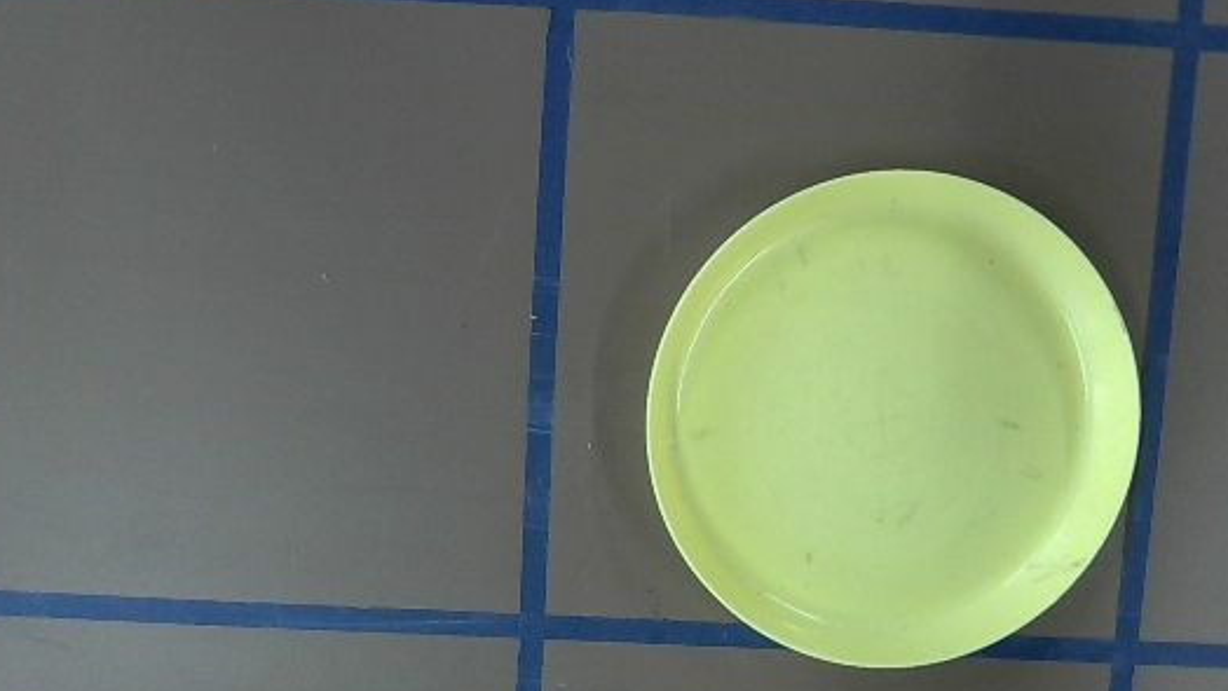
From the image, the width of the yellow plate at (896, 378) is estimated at 7.3 inches.
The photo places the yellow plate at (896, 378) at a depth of 16.4 inches.
